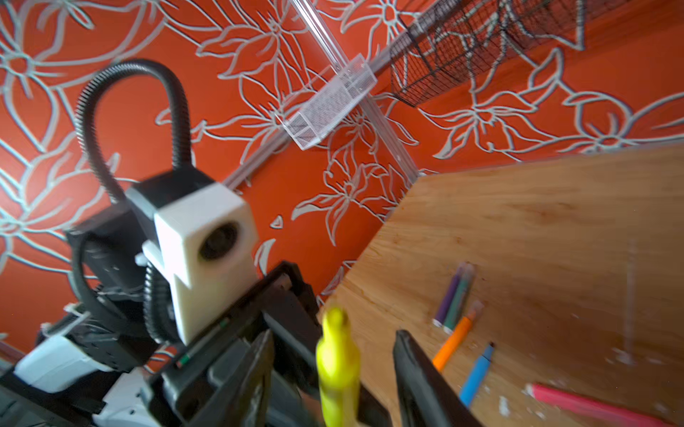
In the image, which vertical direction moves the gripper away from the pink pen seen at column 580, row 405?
up
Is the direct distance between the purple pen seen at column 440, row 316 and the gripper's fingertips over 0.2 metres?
yep
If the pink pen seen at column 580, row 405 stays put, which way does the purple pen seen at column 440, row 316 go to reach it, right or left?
right
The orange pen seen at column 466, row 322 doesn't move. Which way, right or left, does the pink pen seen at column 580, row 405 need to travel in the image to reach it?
left
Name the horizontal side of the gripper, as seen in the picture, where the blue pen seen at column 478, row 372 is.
right
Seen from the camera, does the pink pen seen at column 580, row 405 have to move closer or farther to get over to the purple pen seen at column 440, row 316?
farther
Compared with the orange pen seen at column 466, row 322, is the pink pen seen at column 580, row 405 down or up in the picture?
down
